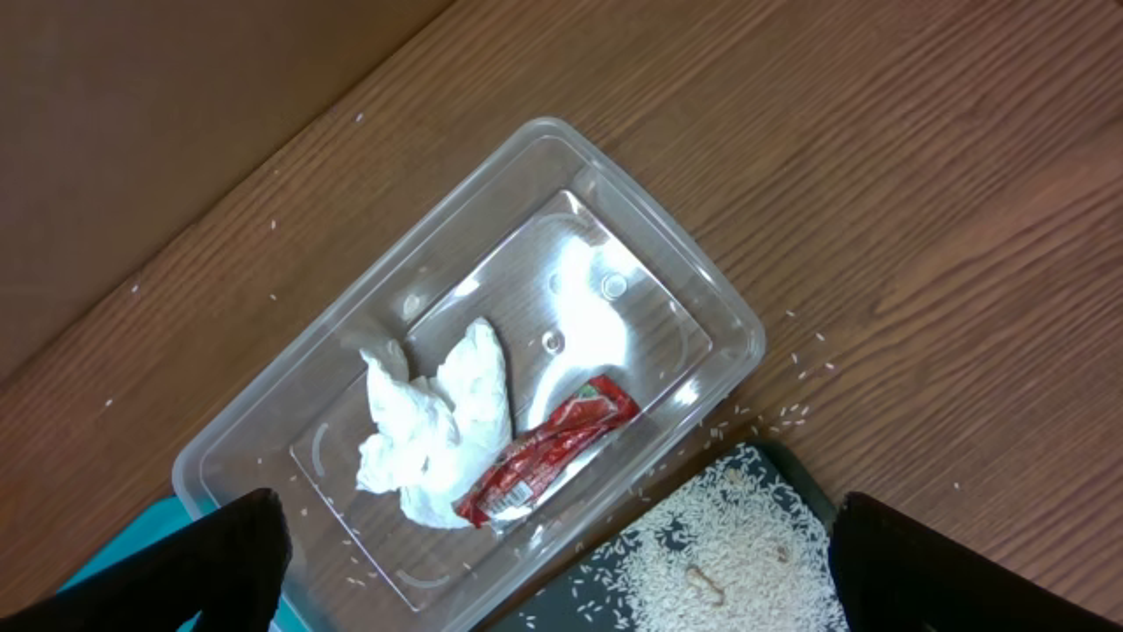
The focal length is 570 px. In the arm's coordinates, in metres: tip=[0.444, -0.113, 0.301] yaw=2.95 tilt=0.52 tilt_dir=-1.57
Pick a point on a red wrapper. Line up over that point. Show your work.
Red wrapper: at (599, 409)
Where the gripper would land: (605, 399)
Error right in the picture ≈ -0.005 m
Error up in the picture ≈ -0.007 m
Picture right, in the arm's axes = (cos(yaw), sin(yaw)) = (cos(2.95), sin(2.95)) = (-0.982, 0.190)
Picture up, in the arm's axes = (-sin(yaw), cos(yaw)) = (-0.190, -0.982)
Move = error right × picture right + error up × picture up = -0.005 × (-0.982, 0.190) + (-0.007) × (-0.190, -0.982) = (0.006, 0.006) m
New position = tip + move = (0.444, -0.113) + (0.006, 0.006) = (0.450, -0.107) m
Length of the move = √(0.006² + 0.006²) = 0.008 m
Lined up to begin with (within 0.02 m)? 0.008 < 0.02, so yes
